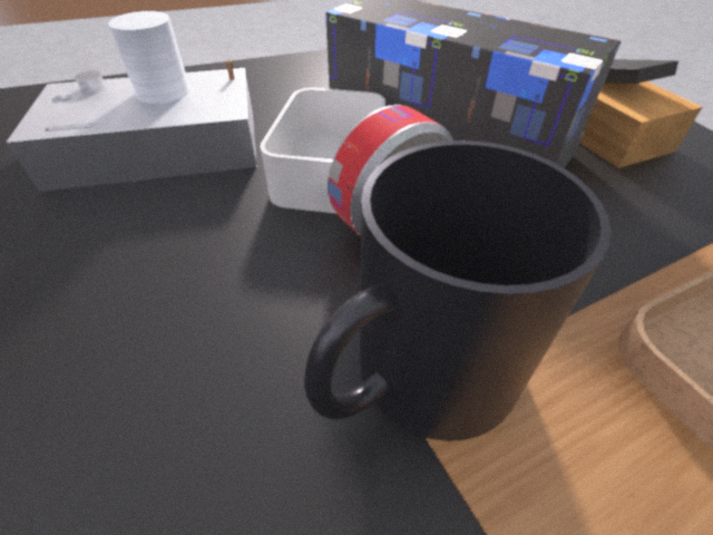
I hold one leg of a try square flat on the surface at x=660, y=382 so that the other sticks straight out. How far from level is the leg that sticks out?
About 0 degrees
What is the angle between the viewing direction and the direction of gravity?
About 44 degrees
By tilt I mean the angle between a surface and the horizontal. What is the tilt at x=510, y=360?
About 90 degrees
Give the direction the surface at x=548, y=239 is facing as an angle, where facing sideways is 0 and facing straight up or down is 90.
About 0 degrees
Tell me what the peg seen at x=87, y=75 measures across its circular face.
About 2 cm
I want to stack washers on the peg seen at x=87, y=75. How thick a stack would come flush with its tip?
About 1 cm
